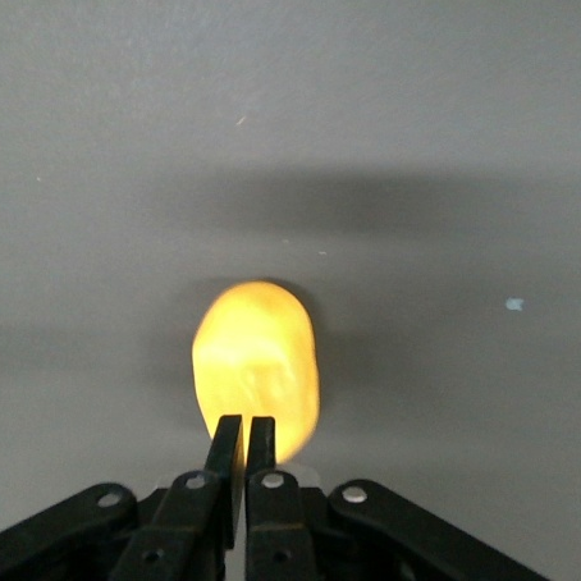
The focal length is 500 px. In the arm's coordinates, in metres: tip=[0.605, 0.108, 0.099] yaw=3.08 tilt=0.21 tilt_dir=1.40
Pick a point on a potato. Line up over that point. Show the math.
Potato: pixel (256, 366)
Going straight down, the gripper lands at: (256, 397)
Offset right in the picture ≈ 0.000 m
Offset up in the picture ≈ 0.013 m
Picture right, in the arm's axes = (cos(yaw), sin(yaw)) = (cos(3.08), sin(3.08)) = (-0.998, 0.062)
Picture up, in the arm's axes = (-sin(yaw), cos(yaw)) = (-0.062, -0.998)
Move = offset right × picture right + offset up × picture up = 0.000 × (-0.998, 0.062) + 0.013 × (-0.062, -0.998) = (-0.001, -0.013) m
Target = tip + move = (0.605, 0.108) + (-0.001, -0.013) = (0.604, 0.095) m
Length of the move = √((-0.001)² + (-0.013)²) = 0.013 m
Lined up already (within 0.02 m)? 0.013 < 0.02, so yes
